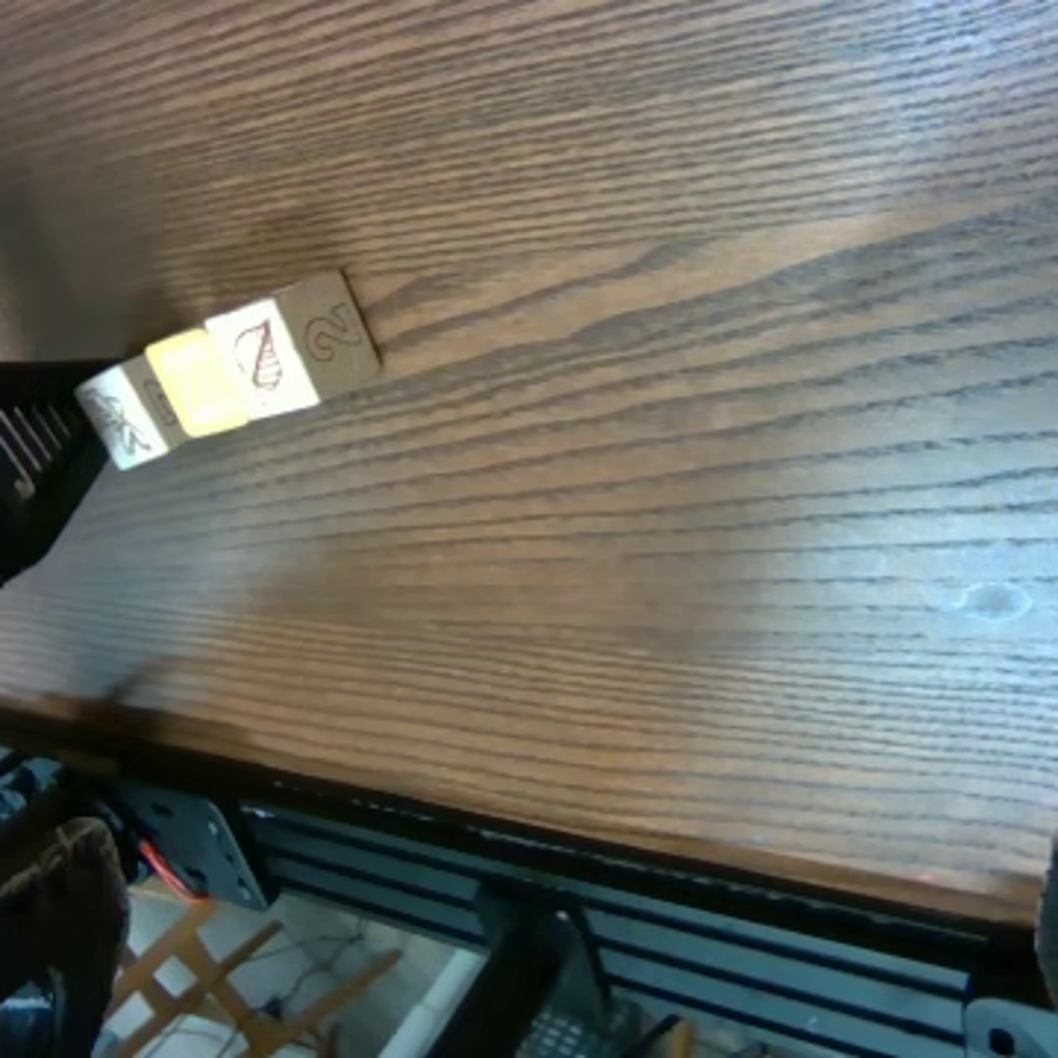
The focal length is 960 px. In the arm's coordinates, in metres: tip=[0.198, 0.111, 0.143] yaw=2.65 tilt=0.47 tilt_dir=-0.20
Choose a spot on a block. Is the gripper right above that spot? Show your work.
Block: pixel (124, 395)
Spot straight below the gripper: (884, 356)
Gap right in the picture: about -0.218 m
Gap up in the picture: about -0.043 m
Picture right, in the arm's axes = (cos(yaw), sin(yaw)) = (cos(2.65), sin(2.65)) = (-0.882, 0.472)
Picture up, in the arm's axes = (-sin(yaw), cos(yaw)) = (-0.472, -0.882)
Move = gap right * picture right + gap up * picture up = -0.218 * (-0.882, 0.472) + (-0.043) * (-0.472, -0.882) = (0.213, -0.065) m
New position = tip + move = (0.198, 0.111) + (0.213, -0.065) = (0.411, 0.046) m
Length of the move = sqrt(0.213^2 + (-0.065)^2) = 0.223 m
Lined up (within 0.02 m)? 0.223 >= 0.02, so no
